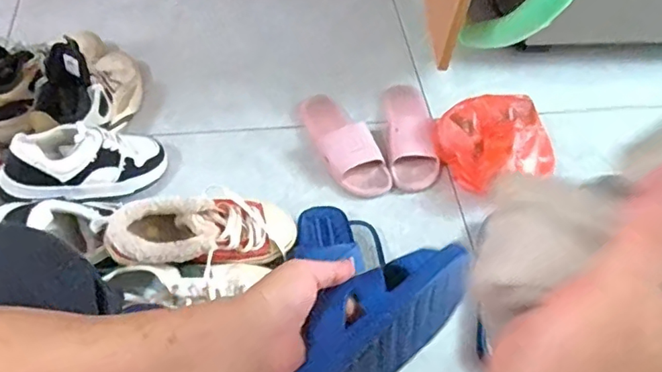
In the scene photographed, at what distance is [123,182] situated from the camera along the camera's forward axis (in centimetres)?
81.9

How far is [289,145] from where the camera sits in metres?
0.962

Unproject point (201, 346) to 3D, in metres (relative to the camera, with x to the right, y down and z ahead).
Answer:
(-0.073, 0.090, 0.299)

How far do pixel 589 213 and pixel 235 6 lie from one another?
1.103m

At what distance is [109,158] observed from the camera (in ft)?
2.596

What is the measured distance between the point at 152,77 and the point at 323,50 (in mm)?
358

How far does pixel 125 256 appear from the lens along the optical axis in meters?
0.617

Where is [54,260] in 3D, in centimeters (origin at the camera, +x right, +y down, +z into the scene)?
(-18.6, 5.0, 35.8)

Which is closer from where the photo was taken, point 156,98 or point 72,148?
point 72,148

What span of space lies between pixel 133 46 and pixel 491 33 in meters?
0.723

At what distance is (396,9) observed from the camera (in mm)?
1237

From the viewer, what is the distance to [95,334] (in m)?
0.282

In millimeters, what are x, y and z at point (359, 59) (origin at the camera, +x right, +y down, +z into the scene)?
(61, -272, 1143)

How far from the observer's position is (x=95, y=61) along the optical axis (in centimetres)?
98.3

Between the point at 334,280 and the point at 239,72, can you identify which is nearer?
the point at 334,280

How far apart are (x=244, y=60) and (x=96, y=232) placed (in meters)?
0.550

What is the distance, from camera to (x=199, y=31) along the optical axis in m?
1.135

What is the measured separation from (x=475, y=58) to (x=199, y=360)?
0.985 metres

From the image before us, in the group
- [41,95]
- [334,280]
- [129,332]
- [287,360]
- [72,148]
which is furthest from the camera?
[41,95]

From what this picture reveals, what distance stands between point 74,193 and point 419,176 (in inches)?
21.54

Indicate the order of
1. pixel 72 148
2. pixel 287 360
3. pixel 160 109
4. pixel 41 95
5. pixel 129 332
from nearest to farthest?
pixel 129 332 → pixel 287 360 → pixel 72 148 → pixel 41 95 → pixel 160 109

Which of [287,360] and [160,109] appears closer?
[287,360]

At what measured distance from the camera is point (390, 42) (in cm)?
118.2
